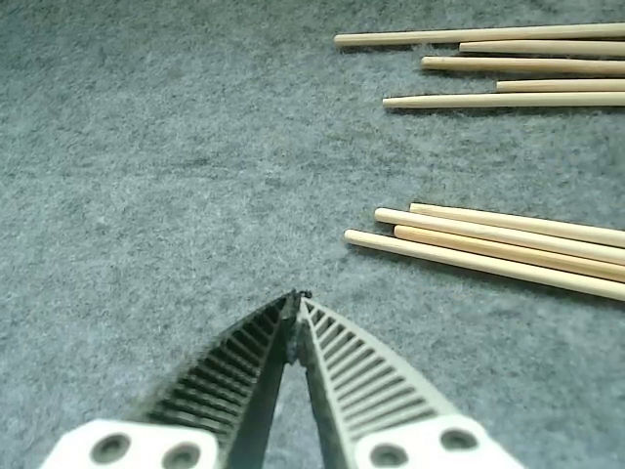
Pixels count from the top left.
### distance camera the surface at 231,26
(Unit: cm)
26.3 centimetres

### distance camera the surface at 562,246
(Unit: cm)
15.7 centimetres

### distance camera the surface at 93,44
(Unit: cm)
29.0 centimetres

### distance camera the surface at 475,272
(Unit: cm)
16.6 centimetres

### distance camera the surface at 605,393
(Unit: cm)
14.0 centimetres

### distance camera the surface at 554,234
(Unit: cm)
16.1 centimetres

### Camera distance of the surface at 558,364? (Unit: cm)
14.7 centimetres

